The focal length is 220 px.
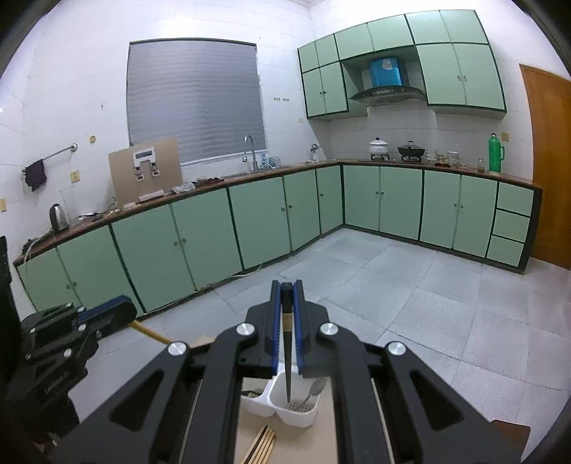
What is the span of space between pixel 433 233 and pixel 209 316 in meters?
2.007

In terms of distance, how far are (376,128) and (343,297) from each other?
204.7 cm

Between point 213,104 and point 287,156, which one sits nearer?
point 213,104

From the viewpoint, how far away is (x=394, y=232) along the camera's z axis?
6.777 feet

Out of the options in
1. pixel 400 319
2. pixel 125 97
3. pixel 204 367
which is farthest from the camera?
pixel 125 97

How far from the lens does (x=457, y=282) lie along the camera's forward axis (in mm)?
1246

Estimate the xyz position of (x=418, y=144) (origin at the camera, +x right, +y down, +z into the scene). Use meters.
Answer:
(1.461, -0.988, 1.945)

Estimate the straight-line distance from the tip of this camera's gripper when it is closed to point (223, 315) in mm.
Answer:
1373

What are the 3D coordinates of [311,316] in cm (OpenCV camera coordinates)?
(1.1, 3.7, 9.4)

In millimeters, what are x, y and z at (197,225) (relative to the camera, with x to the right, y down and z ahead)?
(-617, -60, 1442)

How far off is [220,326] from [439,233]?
6.441ft

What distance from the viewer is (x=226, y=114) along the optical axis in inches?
74.13

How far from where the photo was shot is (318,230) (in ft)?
7.385

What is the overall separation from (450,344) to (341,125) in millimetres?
2755

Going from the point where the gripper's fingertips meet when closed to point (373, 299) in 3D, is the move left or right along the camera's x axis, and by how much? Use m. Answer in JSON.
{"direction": "right", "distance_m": 0.573}

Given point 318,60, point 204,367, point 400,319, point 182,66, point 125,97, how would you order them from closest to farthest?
1. point 204,367
2. point 400,319
3. point 125,97
4. point 182,66
5. point 318,60

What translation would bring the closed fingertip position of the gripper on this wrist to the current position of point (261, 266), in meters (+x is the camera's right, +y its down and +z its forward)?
(-0.216, 0.248, 1.775)

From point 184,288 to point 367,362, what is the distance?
1641 millimetres

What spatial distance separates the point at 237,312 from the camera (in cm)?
136.1

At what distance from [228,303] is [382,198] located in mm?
1727

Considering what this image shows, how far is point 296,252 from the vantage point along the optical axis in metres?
2.087

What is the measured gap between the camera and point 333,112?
86.97 inches

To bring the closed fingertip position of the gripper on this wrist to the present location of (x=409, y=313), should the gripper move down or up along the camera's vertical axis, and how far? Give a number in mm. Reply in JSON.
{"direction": "down", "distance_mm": 446}

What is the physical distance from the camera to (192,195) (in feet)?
4.498

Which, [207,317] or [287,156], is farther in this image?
[287,156]

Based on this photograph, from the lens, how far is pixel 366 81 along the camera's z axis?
2084 mm

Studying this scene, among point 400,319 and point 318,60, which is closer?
point 400,319
